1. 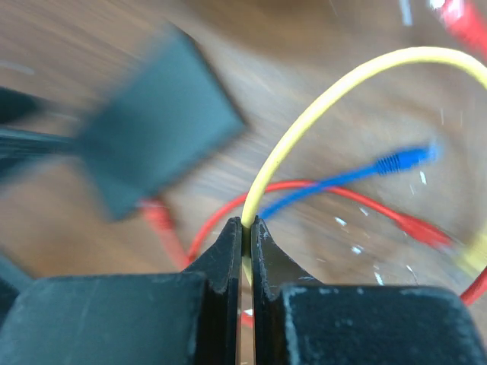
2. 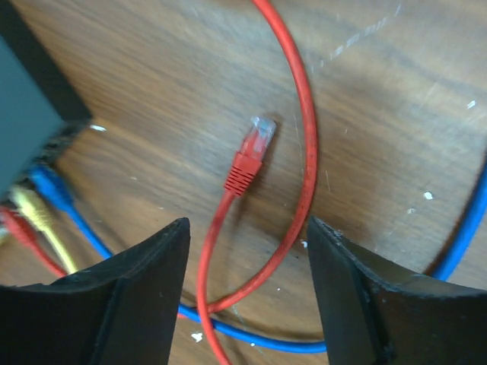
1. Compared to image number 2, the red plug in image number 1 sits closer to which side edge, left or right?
right
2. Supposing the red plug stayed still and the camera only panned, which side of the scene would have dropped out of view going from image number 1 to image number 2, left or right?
left
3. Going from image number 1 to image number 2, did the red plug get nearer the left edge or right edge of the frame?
left edge
